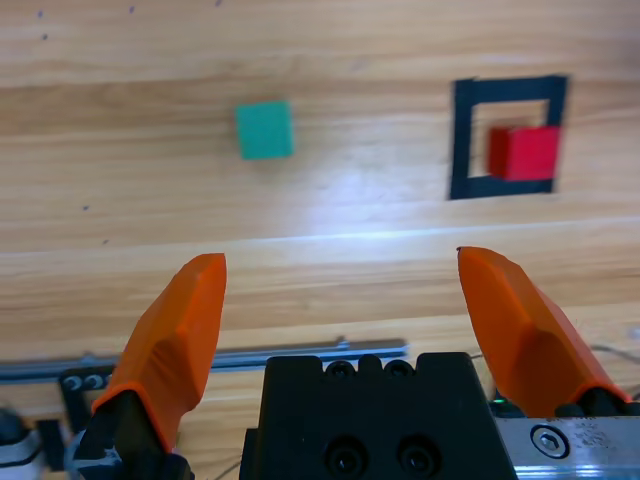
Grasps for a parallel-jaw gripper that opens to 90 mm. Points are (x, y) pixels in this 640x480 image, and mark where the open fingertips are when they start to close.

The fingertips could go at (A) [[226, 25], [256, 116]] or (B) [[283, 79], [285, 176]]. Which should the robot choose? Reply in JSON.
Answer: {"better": "B", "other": "finger_hits_object"}

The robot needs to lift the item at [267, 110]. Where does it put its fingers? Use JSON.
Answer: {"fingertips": [[231, 133], [304, 127]]}

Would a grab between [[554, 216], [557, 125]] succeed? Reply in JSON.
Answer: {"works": false, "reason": "slips"}

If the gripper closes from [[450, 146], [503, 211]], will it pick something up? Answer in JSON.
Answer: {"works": false, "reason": "slips"}

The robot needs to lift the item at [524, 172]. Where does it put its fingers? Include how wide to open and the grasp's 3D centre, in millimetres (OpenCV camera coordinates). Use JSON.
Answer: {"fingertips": [[492, 112], [539, 184]], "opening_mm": 80, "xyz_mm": [171, -81, 339]}

